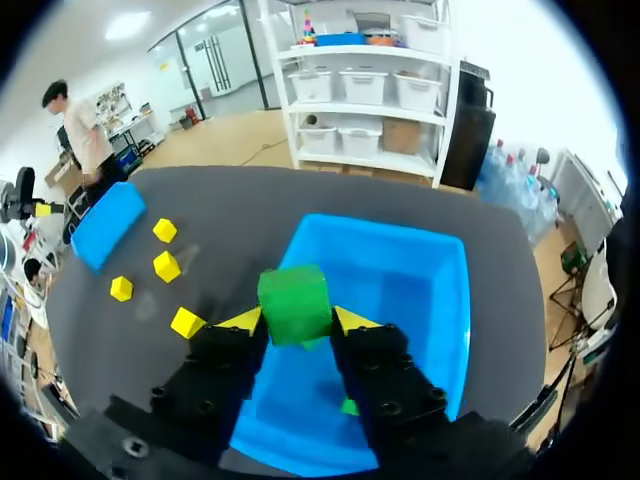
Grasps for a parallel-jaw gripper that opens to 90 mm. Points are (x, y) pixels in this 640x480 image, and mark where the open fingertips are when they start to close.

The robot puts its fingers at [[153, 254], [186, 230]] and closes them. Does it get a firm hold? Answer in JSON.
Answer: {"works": false, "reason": "misses"}

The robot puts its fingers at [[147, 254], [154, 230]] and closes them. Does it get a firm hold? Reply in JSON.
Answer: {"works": false, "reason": "misses"}

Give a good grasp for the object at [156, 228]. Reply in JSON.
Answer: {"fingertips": [[153, 236], [183, 230]]}

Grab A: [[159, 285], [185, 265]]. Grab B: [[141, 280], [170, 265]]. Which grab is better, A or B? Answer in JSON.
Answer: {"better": "A", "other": "finger_hits_object"}

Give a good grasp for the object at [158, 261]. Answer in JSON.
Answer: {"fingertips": [[158, 279], [182, 260]]}

